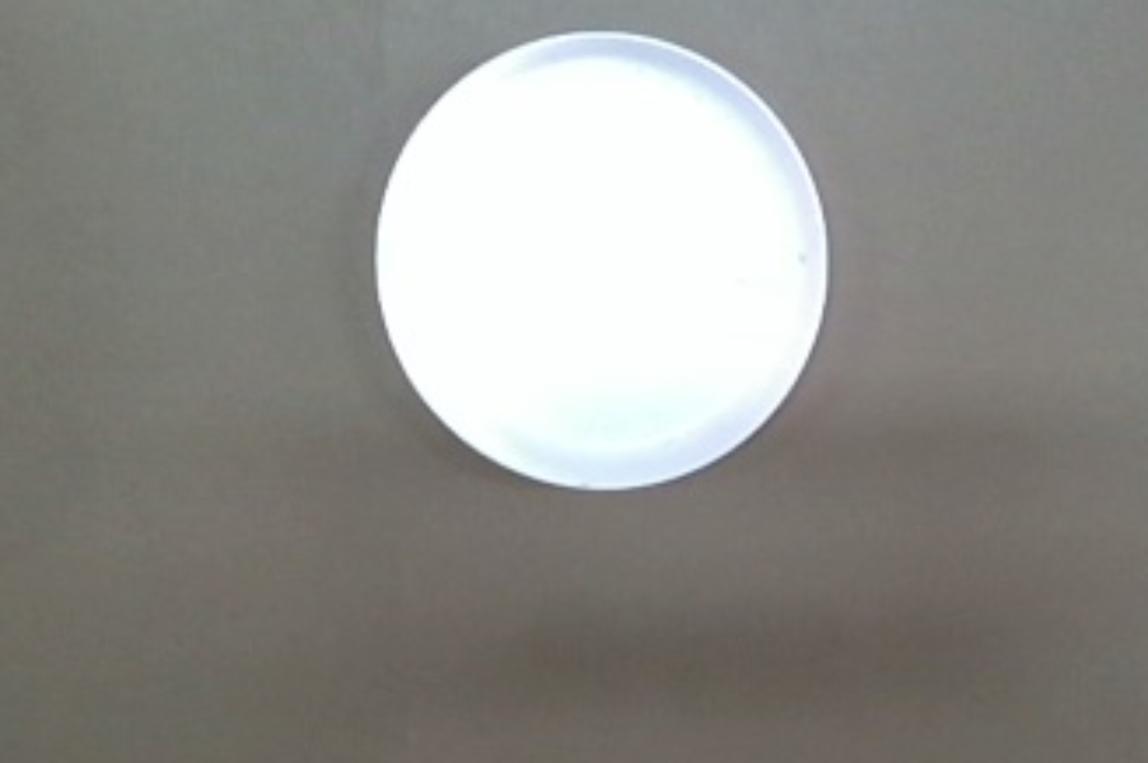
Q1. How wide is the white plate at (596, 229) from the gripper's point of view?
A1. 18.4 cm

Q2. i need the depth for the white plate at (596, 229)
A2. 56.8 cm

